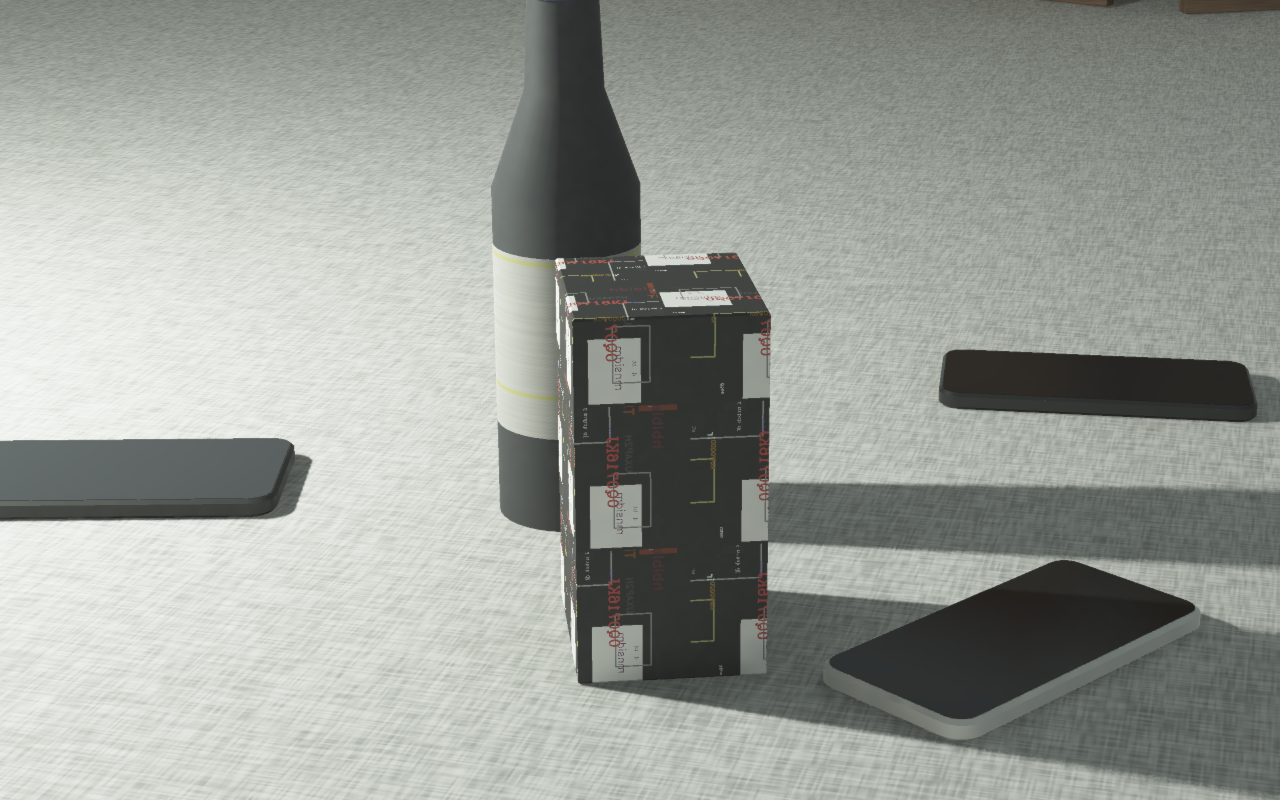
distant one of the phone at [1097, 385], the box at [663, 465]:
phone
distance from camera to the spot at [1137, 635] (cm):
82.1
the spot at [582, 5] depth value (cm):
88.6
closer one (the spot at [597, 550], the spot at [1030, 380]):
spot at [597, 550]
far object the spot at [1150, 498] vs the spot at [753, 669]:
spot at [1150, 498]
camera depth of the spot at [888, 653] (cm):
80.8
